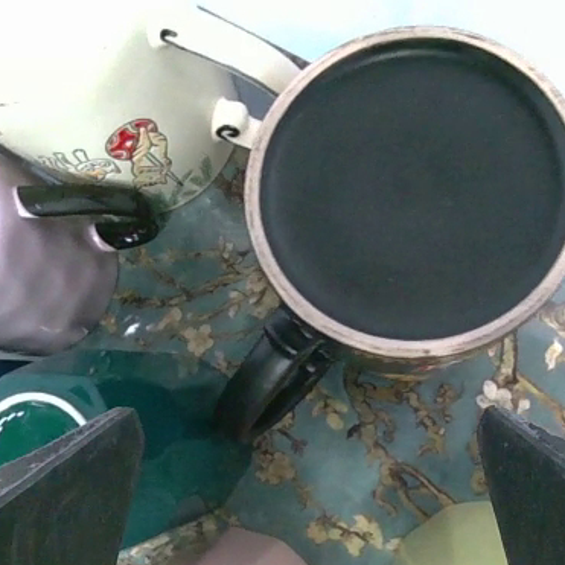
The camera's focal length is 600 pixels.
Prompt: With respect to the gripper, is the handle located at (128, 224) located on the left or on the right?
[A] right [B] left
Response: B

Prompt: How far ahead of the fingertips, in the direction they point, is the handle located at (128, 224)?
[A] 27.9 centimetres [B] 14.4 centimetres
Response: B

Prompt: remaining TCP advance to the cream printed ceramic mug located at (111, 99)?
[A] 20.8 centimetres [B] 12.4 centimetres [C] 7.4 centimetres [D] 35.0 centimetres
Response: B

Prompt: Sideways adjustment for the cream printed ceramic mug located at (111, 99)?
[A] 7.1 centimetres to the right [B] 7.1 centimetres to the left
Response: B

